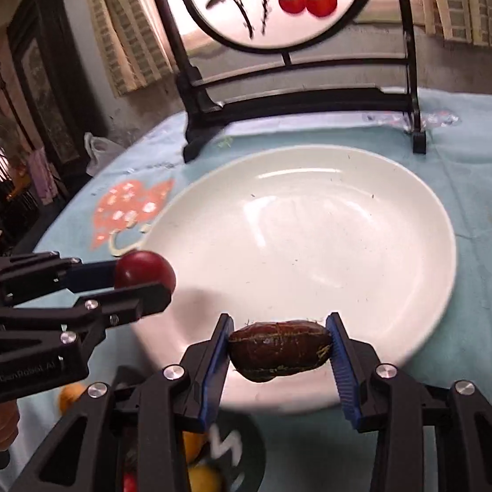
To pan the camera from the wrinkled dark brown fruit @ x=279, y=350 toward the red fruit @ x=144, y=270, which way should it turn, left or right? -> left
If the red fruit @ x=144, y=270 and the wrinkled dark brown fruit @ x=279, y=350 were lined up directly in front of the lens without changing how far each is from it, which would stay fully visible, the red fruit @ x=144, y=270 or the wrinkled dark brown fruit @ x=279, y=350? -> the wrinkled dark brown fruit
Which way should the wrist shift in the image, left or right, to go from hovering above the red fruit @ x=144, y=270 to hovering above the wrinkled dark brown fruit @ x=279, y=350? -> right
